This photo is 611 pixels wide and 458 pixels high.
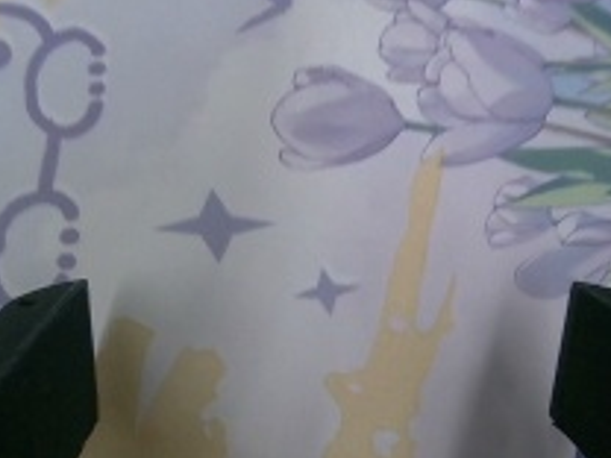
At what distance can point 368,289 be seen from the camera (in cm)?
11.4

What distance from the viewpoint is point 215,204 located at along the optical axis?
4.56 inches

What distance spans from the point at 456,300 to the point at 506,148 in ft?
0.103

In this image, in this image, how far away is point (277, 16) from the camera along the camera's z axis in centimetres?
12.6

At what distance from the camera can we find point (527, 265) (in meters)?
0.119

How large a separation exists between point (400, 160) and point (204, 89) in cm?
3.9

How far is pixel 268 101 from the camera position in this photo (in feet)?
0.399

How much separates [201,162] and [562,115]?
70 mm

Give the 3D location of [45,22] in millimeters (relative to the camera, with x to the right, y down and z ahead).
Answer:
(-49, -39, 121)

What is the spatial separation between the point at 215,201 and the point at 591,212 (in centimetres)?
7.0

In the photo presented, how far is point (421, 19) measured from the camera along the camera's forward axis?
12.9 cm

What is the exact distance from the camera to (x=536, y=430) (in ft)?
0.364

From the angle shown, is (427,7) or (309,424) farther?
(427,7)

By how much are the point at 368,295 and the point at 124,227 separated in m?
0.045

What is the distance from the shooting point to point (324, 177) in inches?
4.68

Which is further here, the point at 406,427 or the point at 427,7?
the point at 427,7

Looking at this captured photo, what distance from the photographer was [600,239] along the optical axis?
0.121 meters

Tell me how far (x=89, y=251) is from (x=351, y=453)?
5.8cm

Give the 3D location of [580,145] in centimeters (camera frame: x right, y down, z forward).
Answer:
(5.2, -1.6, 12.6)

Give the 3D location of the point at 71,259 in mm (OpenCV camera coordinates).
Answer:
(-41, 5, 111)
